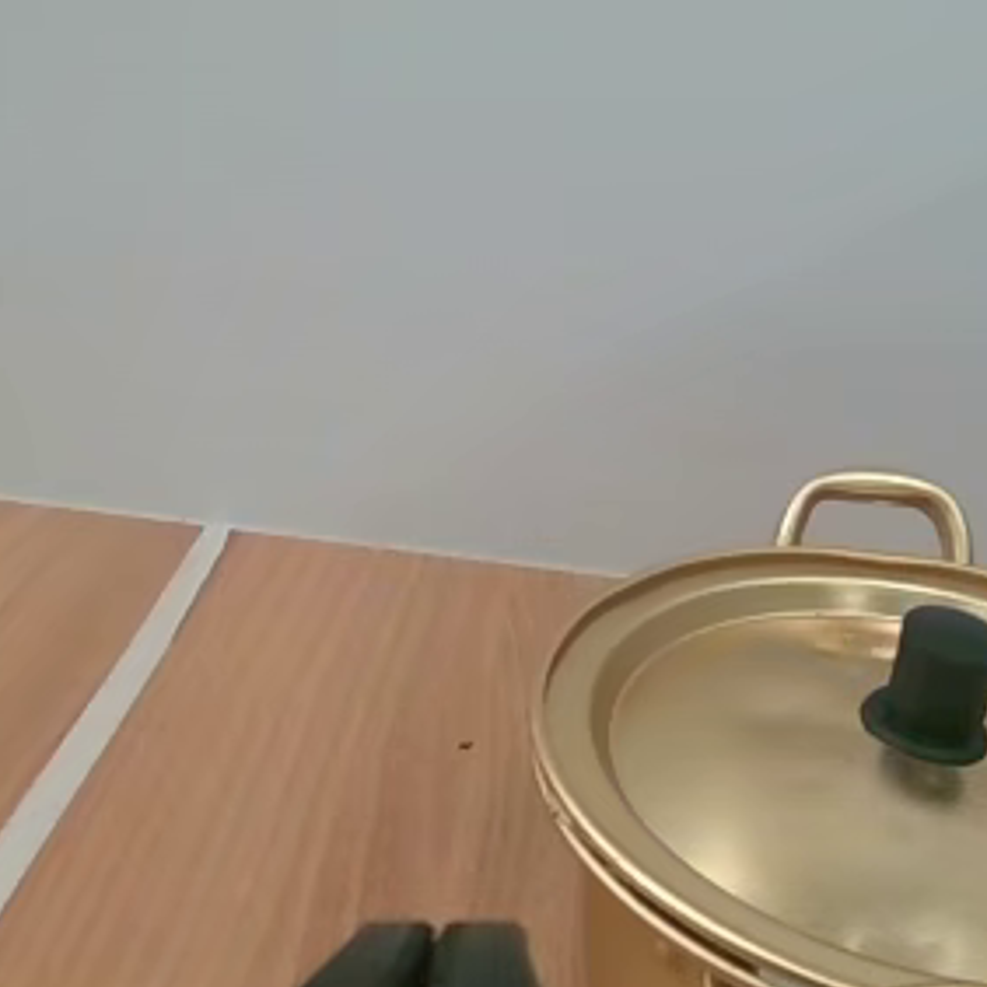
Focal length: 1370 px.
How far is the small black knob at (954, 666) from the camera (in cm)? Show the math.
Actual span ≈ 3.1 cm
Edges: (913, 753), (978, 617)
Span in pixels = √((978 − 913)² + (753 − 617)²) = 151 px
Distance = focal length × actual span ÷ span in pixels = 1370 × 3.1 ÷ 151 = 28.1 cm
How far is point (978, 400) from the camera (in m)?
0.455
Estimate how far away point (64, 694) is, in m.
0.398
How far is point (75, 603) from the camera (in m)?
0.443
